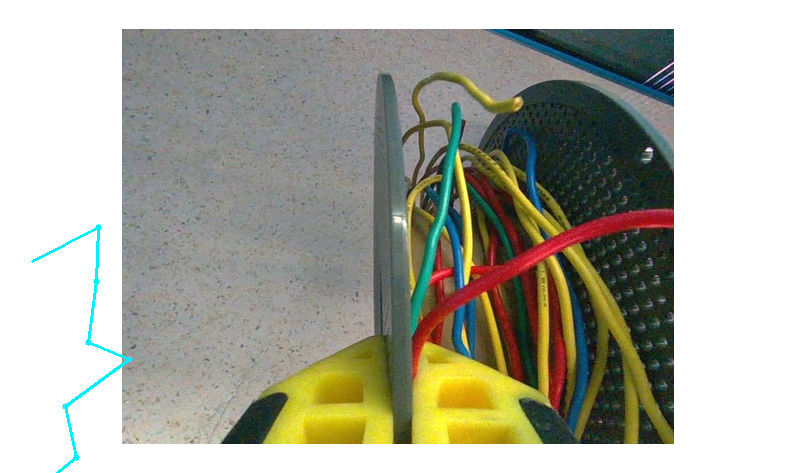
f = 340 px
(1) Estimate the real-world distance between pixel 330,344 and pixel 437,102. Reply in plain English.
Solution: About 31.5 cm.
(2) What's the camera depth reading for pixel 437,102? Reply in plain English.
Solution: That's 42.7 cm.
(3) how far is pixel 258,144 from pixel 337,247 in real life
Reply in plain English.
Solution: About 13.0 cm.
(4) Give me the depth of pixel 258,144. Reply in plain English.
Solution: Looks like 33.8 cm.
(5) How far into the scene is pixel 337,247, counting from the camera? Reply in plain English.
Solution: Looks like 33.9 cm.
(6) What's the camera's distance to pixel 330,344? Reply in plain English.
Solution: I'd estimate 31.4 cm.
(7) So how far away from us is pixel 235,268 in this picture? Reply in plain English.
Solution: I'd estimate 30.3 cm.
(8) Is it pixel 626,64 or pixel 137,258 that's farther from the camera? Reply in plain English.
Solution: Pixel 626,64 is further.
